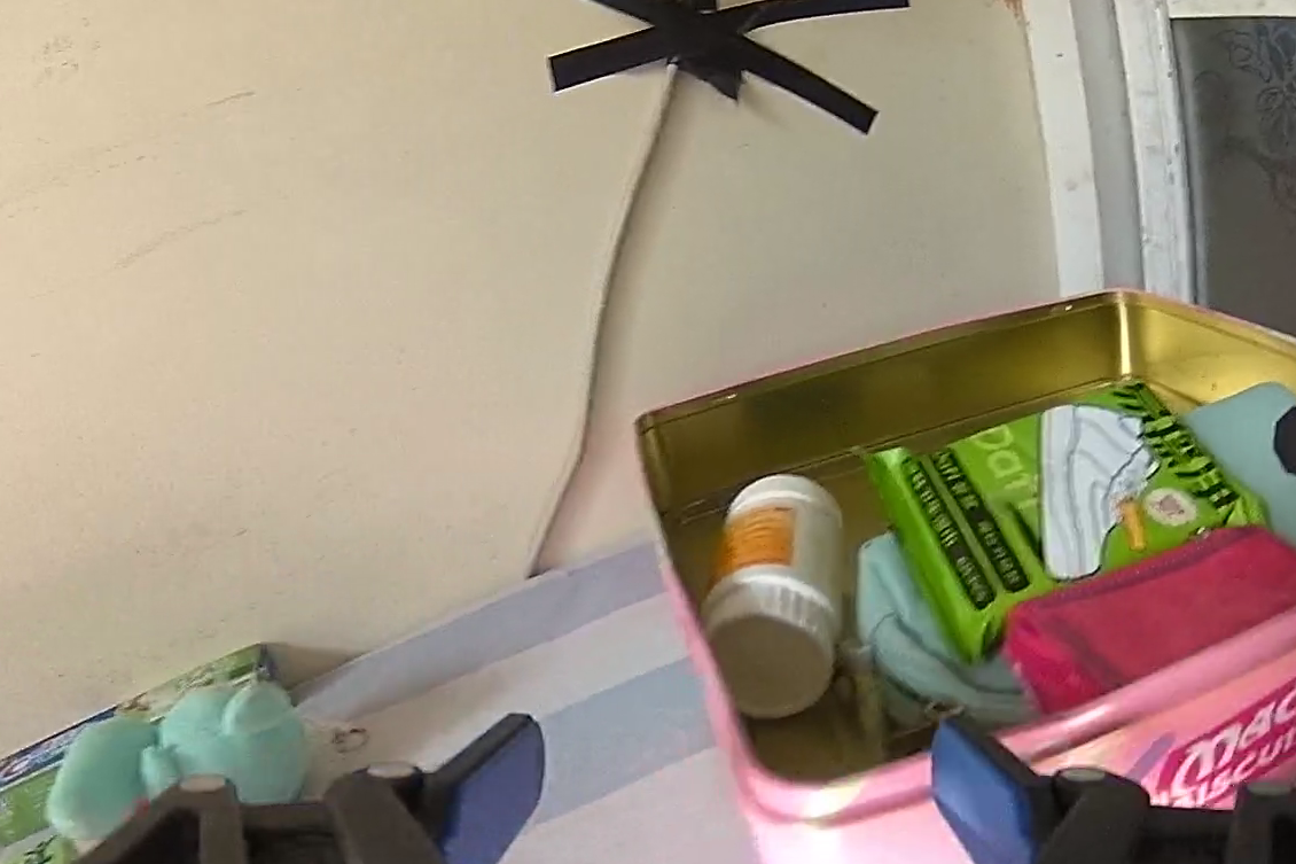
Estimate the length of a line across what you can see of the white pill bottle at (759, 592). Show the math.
Physical size ≈ 4.8 cm
Opposite edges: (713, 581), (846, 614)
Size in the image = √((846 − 713)² + (614 − 581)²) = 137 px
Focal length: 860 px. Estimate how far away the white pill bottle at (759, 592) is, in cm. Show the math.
Depth = focal length × physical size / size in the image = 860 × 4.8 / 137 = 30.1 cm
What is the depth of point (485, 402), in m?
0.419
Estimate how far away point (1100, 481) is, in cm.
28.2
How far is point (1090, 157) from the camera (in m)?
0.506
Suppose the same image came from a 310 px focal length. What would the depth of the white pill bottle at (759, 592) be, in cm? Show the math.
Depth = focal length × physical size / size in the image = 310 × 4.8 / 137 = 10.9 cm
